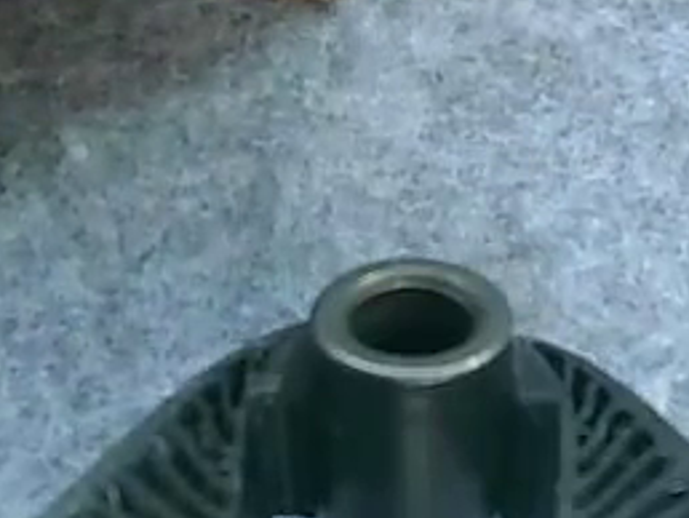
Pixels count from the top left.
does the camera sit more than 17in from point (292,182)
No

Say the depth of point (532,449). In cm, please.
11.5cm

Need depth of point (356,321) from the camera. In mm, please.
118mm

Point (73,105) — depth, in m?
0.187m

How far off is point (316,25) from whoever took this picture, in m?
0.184m

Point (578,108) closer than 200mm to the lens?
Yes

